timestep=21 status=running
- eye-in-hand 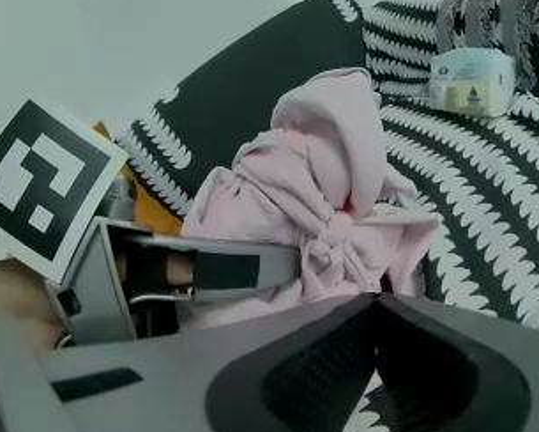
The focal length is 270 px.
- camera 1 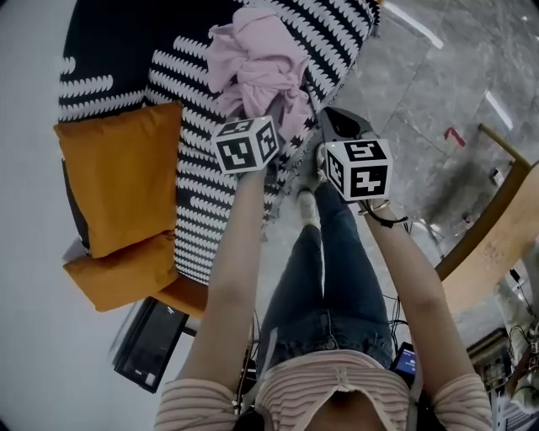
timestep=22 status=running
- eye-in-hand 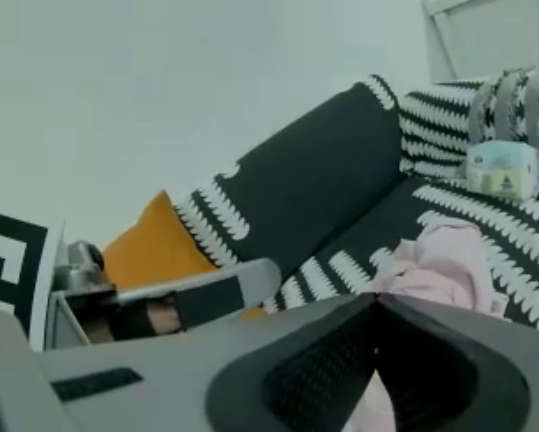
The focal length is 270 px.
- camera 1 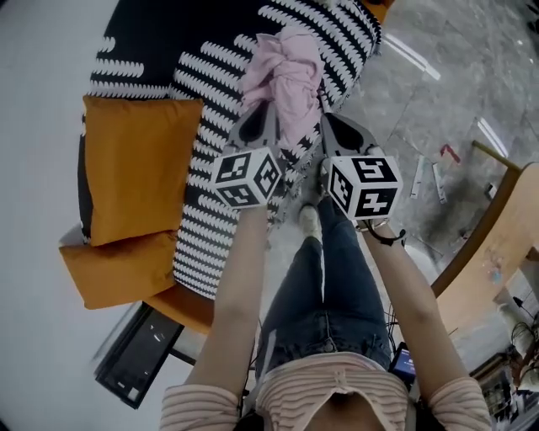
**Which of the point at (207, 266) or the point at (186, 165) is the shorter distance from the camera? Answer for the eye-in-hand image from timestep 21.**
point at (207, 266)

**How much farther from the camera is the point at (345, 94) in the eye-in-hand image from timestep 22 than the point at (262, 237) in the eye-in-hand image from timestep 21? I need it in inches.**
18.3

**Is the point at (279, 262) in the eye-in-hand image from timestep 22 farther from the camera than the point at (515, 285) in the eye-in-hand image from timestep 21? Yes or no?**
yes

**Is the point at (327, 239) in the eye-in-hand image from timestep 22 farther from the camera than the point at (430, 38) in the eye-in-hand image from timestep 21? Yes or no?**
yes

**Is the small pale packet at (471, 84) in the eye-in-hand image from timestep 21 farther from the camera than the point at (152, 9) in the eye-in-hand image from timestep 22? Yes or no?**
no

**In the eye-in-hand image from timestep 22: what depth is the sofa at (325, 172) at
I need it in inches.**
25.0

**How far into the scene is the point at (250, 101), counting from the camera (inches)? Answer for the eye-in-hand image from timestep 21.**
21.9

